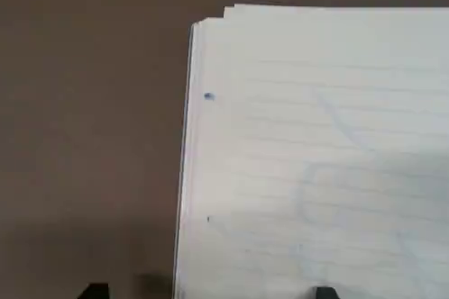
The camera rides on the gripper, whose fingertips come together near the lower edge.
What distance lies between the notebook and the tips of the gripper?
about 8.6cm
